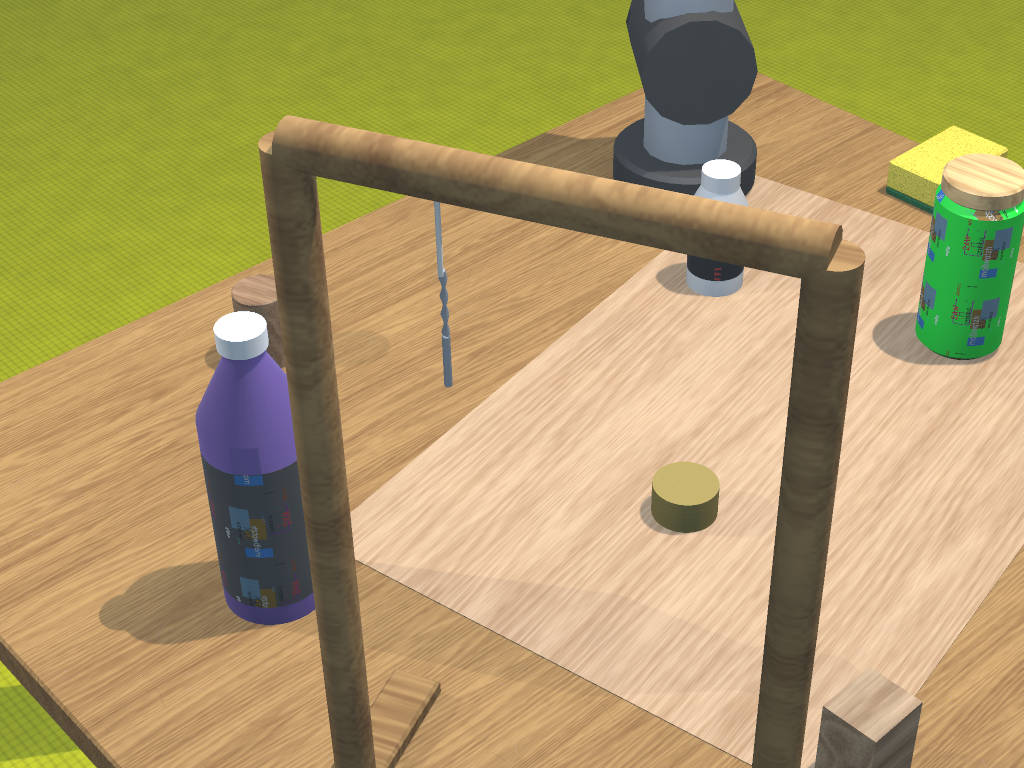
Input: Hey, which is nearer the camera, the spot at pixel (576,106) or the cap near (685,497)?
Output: the cap near (685,497)
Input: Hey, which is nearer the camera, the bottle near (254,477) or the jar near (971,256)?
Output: the bottle
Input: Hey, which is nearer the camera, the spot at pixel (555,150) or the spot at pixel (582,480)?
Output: the spot at pixel (582,480)
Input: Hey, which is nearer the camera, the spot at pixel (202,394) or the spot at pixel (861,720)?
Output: the spot at pixel (861,720)
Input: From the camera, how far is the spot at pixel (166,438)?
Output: 122.3 centimetres
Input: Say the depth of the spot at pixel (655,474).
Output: 114.2 centimetres
